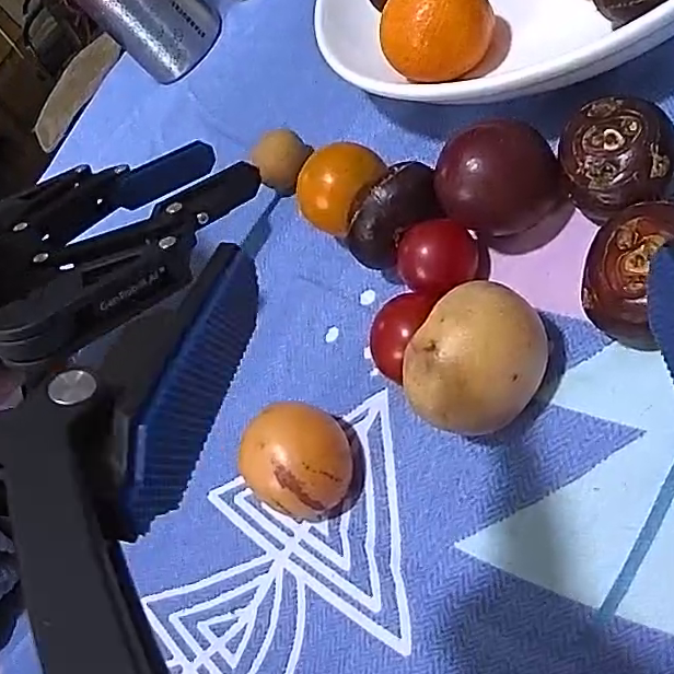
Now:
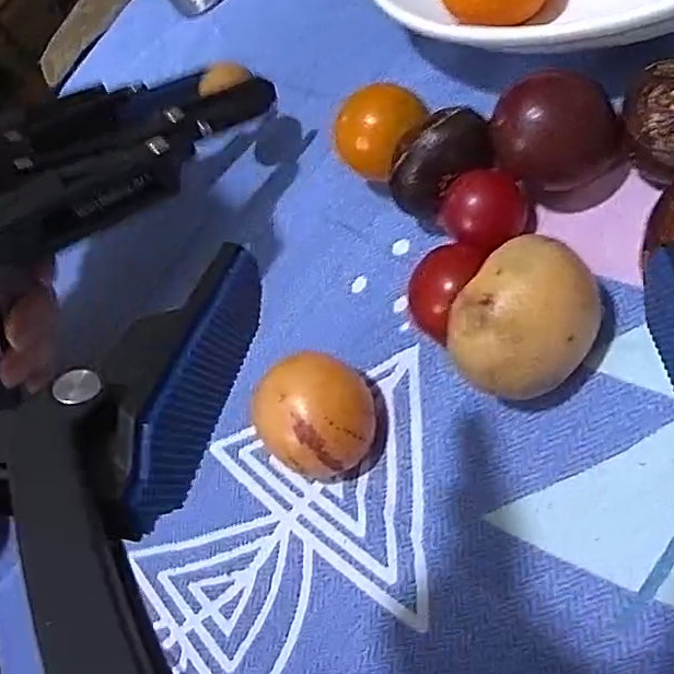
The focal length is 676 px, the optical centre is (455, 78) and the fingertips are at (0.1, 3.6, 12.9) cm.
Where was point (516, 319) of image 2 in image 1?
[459, 364]
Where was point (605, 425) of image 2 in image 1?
[560, 454]
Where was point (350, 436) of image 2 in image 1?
[327, 478]
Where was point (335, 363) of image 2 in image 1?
[311, 411]
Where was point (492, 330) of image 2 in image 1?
[437, 375]
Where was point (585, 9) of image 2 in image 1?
[525, 55]
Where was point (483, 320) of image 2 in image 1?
[429, 365]
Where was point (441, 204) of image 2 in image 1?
[397, 255]
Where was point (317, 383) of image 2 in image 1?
[294, 431]
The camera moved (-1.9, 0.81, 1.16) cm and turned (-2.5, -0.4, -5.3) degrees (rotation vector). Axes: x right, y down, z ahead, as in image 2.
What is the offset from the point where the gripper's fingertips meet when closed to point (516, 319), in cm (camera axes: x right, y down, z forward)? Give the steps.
In image 1: (459, 364)
Lens distortion: significant, but it mostly cancels in the depth
Without the rotation = (459, 364) rotated by (2.5, 0.4, 5.3) degrees = (439, 329)
Parallax in x = 439 - 516 = -77 px
Pixels from centre = 439 - 455 = -16 px
Depth = (focal length * move right - pixels from centre * move ahead) / parallax = (676 * (-1.9) - (-16) * 1.16) / (-77) = (-1284.4 - (-18.56)) / (-77) = -1265.84 / (-77) = 16.4 cm
Right of the camera ≈ 1.6 cm
Down from the camera ≈ 6.2 cm
From the fingertips = (right, down, depth) - fingertips = (1.6, 6.2, 16.4) - (0.1, 3.6, 12.9) = (1.5, 2.6, 3.5) cm
Between the fingers? no
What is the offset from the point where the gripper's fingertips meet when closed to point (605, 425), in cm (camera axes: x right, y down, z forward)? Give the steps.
In image 1: (560, 454)
Lens distortion: too large to triangulate
Estimated depth ≈ 16.1 cm
Right of the camera ≈ 4.0 cm
Down from the camera ≈ 9.3 cm
From the fingertips = (right, down, depth) - fingertips = (4.0, 9.3, 16.1) - (0.1, 3.6, 12.9) = (3.9, 5.7, 3.2) cm
Between the fingers? no
